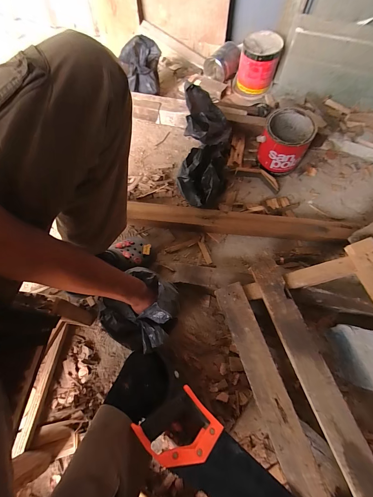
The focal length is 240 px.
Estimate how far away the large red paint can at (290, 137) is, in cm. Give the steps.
Endpoints: (301, 109), (267, 171)
Physical size ~ 23.9 cm
Apparent size = sqrt((301 - 267)**2 + (171 - 109)**2) = 71 px
Distance = focal length * physical size / apparent size = 240 * 23.9 / 71 = 80.8 cm
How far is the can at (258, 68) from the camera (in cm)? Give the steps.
Endpoints: (267, 30), (246, 97)
Physical size ~ 29.1 cm
Apparent size = sqrt((267 - 246)**2 + (97 - 30)**2) = 70 px
Distance = focal length * physical size / apparent size = 240 * 29.1 / 70 = 99.8 cm
